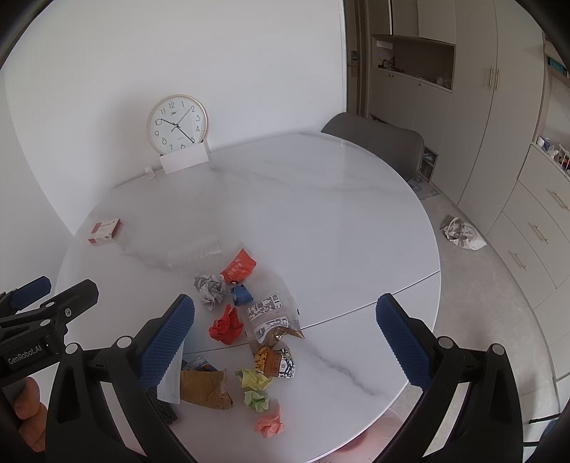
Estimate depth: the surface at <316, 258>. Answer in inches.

17.8 in

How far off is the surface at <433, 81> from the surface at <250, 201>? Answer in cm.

213.7 cm

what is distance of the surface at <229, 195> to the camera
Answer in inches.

24.7 in

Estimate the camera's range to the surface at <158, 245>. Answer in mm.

518 mm

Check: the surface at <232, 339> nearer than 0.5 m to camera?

yes

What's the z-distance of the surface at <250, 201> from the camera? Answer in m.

0.598 m

